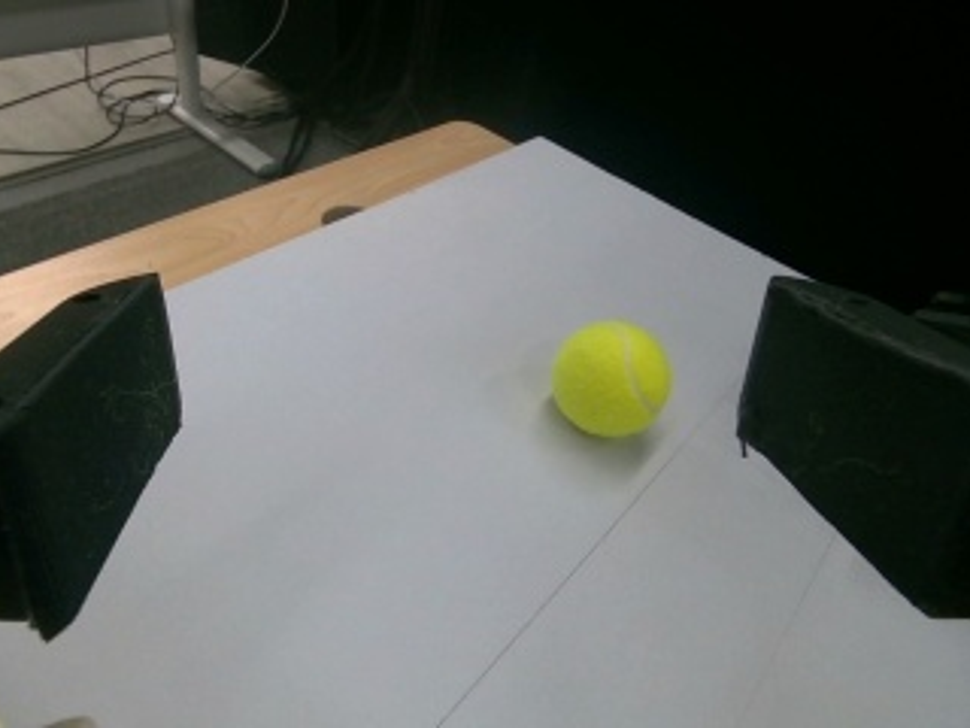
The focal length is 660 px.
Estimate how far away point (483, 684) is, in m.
0.278
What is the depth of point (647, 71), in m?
1.207
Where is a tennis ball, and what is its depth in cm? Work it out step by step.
Pixel: (613, 371)
Opposite edges: (553, 379), (671, 379)
Span in the image = 671 - 553 = 118 px
Real span ≈ 6.4 cm
Depth = focal length · real span / span in the image = 660 · 6.4 / 118 = 35.8 cm
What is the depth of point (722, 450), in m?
0.403
